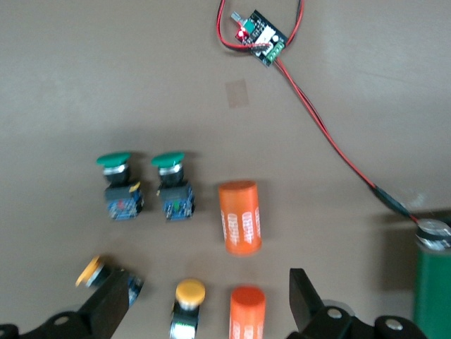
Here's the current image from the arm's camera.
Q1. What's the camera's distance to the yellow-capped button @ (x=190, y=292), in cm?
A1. About 36.2 cm.

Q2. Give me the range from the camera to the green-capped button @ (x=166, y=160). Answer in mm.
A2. About 309 mm.

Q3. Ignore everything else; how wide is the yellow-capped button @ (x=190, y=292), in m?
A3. About 0.038 m.

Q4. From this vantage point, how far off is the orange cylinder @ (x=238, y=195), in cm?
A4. About 30.4 cm.

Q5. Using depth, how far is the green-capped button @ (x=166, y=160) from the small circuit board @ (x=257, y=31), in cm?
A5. About 17.1 cm.

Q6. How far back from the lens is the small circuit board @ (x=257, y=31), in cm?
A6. About 29.1 cm.

